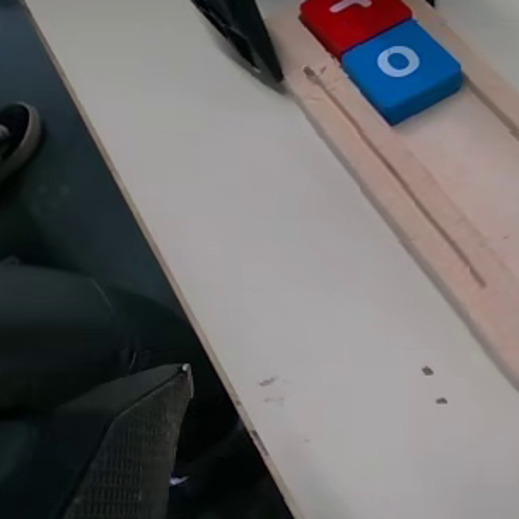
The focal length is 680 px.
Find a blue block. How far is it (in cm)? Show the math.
Pixel: (403, 70)
Endpoints: (363, 93), (444, 50)
Size in pixels = √((444 − 363)² + (93 − 50)²) = 92 px
Physical size ≈ 3.3 cm
Distance from the camera = focal length × physical size ÷ size in pixels = 680 × 3.3 ÷ 92 = 24.4 cm
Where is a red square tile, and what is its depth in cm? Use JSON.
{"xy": [357, 7], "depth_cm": 25.2}
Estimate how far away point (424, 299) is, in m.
0.206
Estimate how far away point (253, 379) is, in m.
0.202
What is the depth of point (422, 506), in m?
0.181
